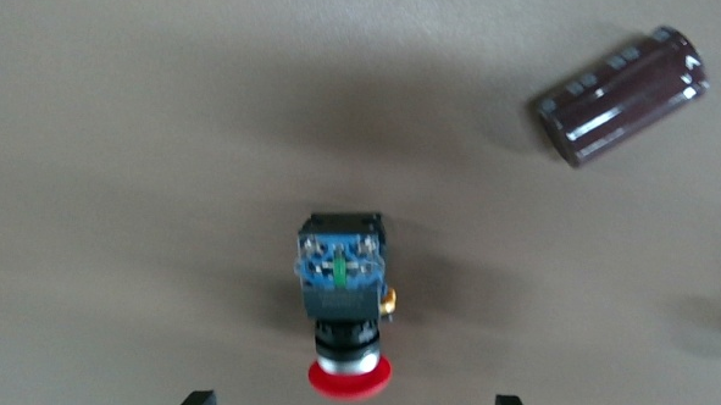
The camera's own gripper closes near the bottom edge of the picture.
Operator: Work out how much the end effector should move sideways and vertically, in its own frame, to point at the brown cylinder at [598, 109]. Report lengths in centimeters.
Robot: 8.5 centimeters to the right / 10.3 centimeters up
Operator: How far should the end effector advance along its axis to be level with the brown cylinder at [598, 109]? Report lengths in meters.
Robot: About 0.016 meters
